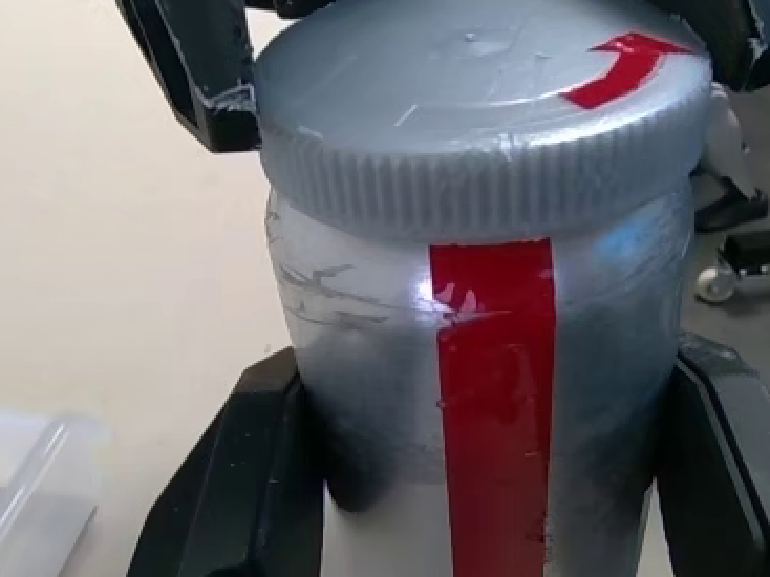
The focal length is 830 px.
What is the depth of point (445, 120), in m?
0.076
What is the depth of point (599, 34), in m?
0.087
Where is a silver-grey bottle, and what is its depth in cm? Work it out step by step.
Location: (477, 433)
Opposite edges: (285, 311), (673, 350)
Span in pixels = sqrt((673 - 285)^2 + (350 - 311)^2) = 390 px
True span: about 4.5 cm
Depth = focal length * true span / span in pixels = 830 * 4.5 / 390 = 9.6 cm
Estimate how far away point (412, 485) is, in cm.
9.7
